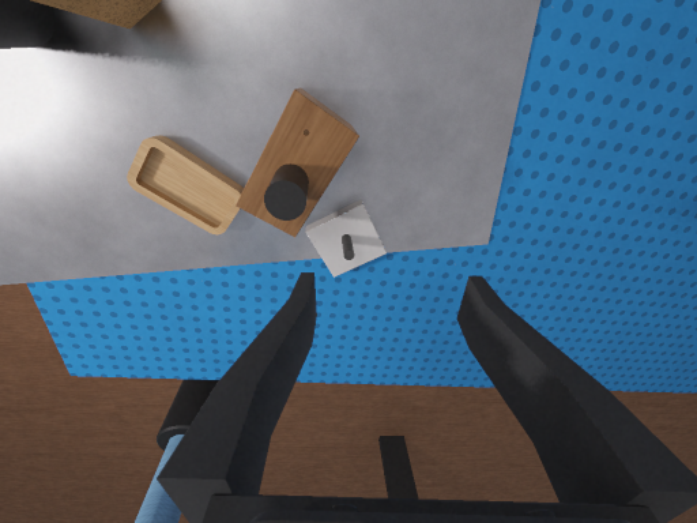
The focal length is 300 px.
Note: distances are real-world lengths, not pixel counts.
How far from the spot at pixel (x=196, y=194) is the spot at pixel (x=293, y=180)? 15 centimetres
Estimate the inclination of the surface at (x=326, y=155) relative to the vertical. 90 degrees
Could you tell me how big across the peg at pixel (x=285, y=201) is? 3 centimetres
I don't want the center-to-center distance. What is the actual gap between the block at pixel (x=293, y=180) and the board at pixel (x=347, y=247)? 2 centimetres
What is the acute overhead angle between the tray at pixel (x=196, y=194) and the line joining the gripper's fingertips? 38 degrees
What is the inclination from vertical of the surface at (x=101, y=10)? 0 degrees
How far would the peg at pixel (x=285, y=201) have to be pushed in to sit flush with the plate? 4 centimetres
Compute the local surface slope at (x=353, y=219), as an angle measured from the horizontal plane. 0 degrees
